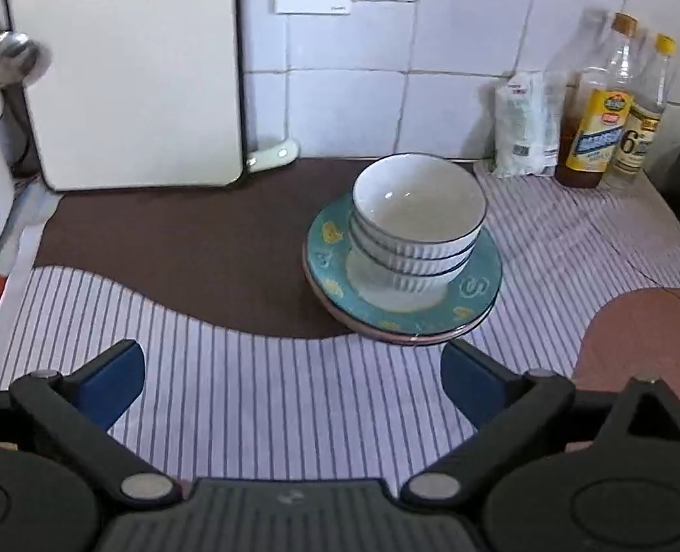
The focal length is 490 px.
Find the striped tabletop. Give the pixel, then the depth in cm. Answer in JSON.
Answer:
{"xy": [255, 389], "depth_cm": 42.1}

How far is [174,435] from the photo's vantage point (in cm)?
38.5

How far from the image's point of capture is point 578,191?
2.135 ft

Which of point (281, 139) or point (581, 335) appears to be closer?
point (581, 335)

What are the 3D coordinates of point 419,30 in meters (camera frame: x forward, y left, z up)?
(0.527, -0.101, 0.286)

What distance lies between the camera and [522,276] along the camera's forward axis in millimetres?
536

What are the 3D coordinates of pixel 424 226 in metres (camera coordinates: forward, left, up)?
(0.424, -0.074, 0.043)

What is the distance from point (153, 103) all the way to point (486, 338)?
1.426ft

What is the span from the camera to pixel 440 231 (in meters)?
0.414

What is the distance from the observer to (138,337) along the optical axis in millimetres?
442

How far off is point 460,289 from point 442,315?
4.3 centimetres

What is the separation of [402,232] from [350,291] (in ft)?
0.274

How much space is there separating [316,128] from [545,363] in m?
0.395

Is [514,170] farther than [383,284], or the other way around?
[514,170]

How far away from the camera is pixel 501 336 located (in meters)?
0.481

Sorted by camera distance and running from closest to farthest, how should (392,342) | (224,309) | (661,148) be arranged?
(392,342)
(224,309)
(661,148)

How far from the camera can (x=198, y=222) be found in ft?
1.780

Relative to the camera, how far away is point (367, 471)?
382 millimetres
